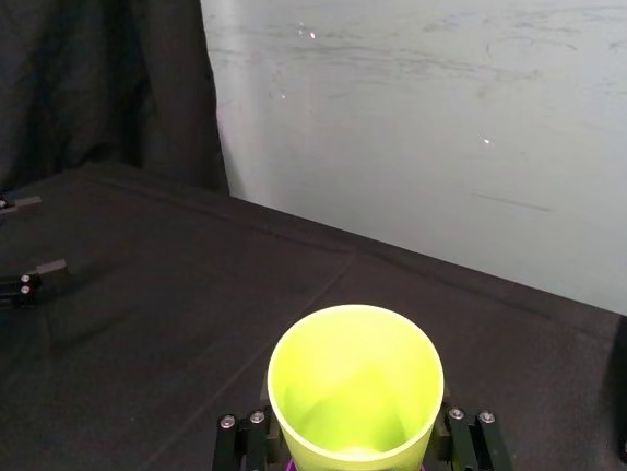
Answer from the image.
A string stretched from pixel (199, 39) to pixel (551, 452) would measure 29.2 inches.
In camera coordinates, pixel (199, 39) has a depth of 28.7 inches.
The estimated depth of pixel (110, 314) from the camera is 16.9 inches.
The distance from the camera to pixel (98, 146) is 30.5 inches.
The estimated depth of pixel (81, 50) from the camera is 26.9 inches.
The 3D distance between pixel (592, 277) and pixel (98, 146) comes to 33.1 inches.
